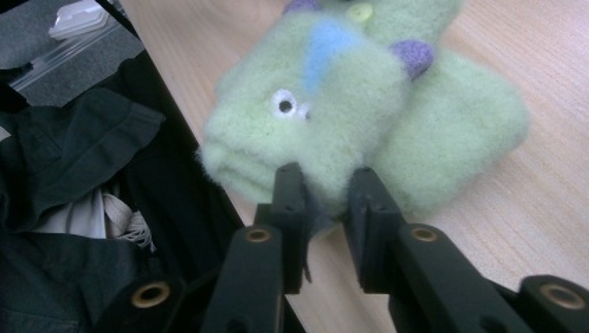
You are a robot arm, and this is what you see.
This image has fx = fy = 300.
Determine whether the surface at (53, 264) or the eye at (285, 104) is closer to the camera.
the eye at (285, 104)
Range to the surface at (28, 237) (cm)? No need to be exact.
approx. 21 centimeters
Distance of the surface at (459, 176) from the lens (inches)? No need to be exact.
approx. 4 inches
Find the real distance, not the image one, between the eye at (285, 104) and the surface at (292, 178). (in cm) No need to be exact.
approx. 4 centimeters
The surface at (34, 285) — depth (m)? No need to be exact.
approx. 0.20 meters
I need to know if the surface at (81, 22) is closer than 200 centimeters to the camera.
yes
